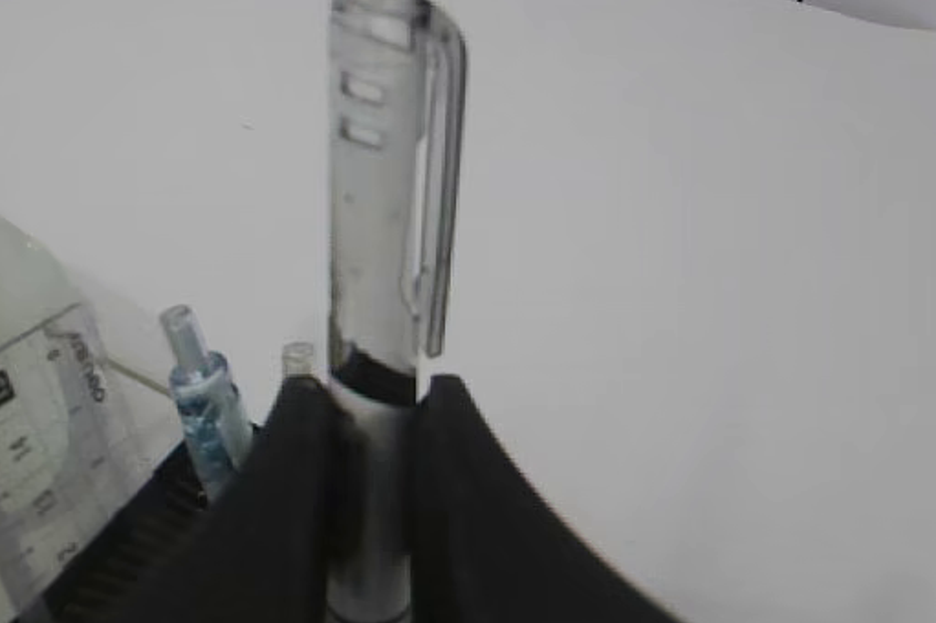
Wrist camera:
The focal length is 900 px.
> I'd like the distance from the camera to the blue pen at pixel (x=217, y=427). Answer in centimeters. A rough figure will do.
16 centimetres.
